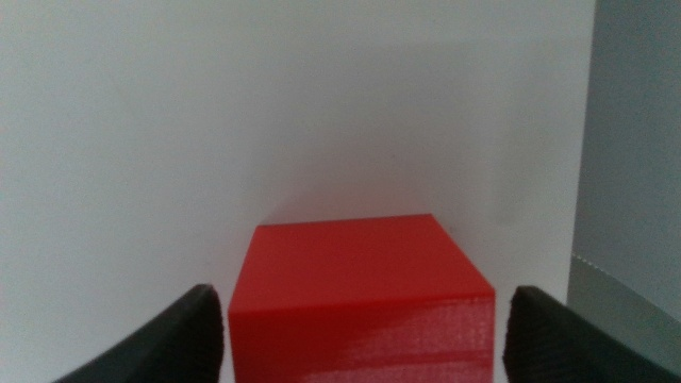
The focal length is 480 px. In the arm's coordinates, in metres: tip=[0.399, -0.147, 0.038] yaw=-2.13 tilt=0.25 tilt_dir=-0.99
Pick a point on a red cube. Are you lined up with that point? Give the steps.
Red cube: pixel (356, 287)
Spot straight below the gripper: (363, 323)
Error right in the image ~ -0.004 m
Error up in the image ~ 0.015 m
Image right, in the arm's axes = (cos(yaw), sin(yaw)) = (cos(-2.13), sin(-2.13)) = (-0.531, -0.848)
Image up, in the arm's axes = (-sin(yaw), cos(yaw)) = (0.848, -0.531)
Move = error right * image right + error up * image up = -0.004 * (-0.531, -0.848) + 0.015 * (0.848, -0.531) = (0.015, -0.005) m
Goal = tip + move = (0.399, -0.147) + (0.015, -0.005) = (0.414, -0.152) m
Distance to move = sqrt(0.015**2 + (-0.005)**2) = 0.016 m
Lined up (within 0.02 m)? 0.016 < 0.02, so yes
